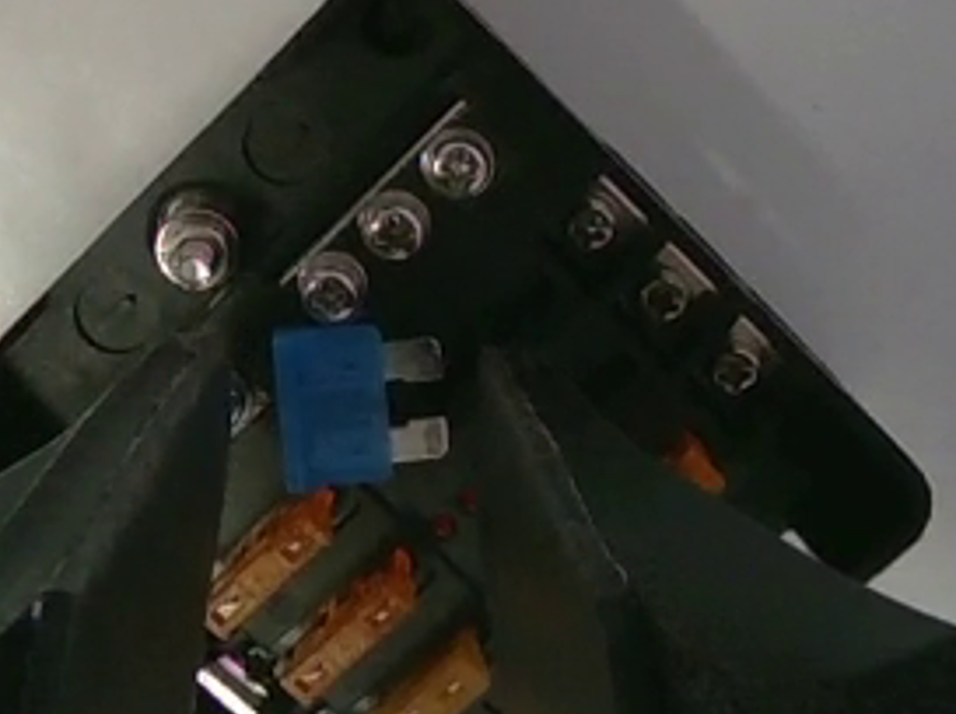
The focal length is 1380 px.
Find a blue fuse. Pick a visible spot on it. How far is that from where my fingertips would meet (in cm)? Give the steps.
Where the fingertips would meet: at (321, 368), depth ≈ 14.9 cm
Blue fuse: at (330, 369), depth ≈ 14.9 cm
Forward = object depth - fingertip depth = 14.9 - 14.9 = 0.0 cm
Right of the fingertips ≈ 0.1 cm
Down from the fingertips ≈ 0.0 cm
Straight-line distance = sqrt(forward^2 + right^2 + down^2) = sqrt(0.0^2 + 0.1^2 + 0.0^2) = 0.1 cm
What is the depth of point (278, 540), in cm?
15.5
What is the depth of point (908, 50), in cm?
17.2
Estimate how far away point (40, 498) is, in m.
0.095
